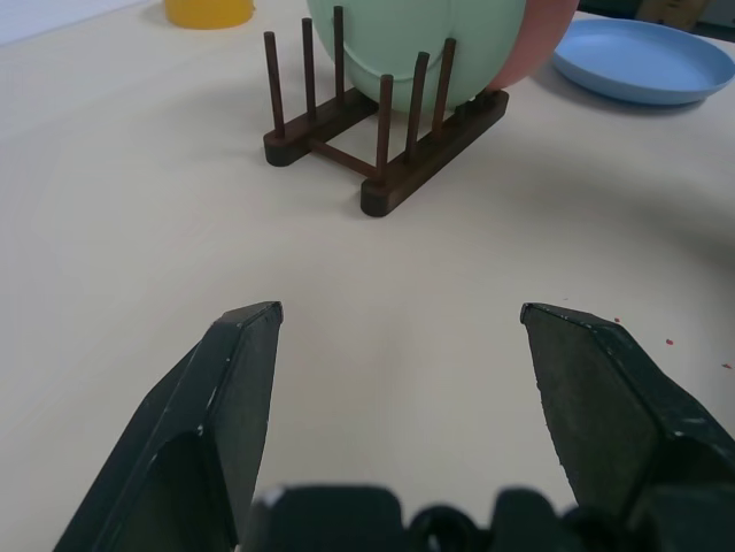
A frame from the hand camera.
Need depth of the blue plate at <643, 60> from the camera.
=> 0.49 m, roughly.
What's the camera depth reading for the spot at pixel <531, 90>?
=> Close to 0.45 m.
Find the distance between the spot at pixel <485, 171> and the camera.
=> About 0.35 m from the camera.
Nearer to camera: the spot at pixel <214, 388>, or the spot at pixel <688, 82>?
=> It's the spot at pixel <214, 388>.
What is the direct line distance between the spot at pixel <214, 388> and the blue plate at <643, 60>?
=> I'd say 0.60 m.
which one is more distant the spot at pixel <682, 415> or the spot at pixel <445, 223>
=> The spot at pixel <445, 223> is further.
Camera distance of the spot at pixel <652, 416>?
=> That's 0.06 m.
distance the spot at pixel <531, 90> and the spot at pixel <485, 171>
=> Straight line: 0.16 m.
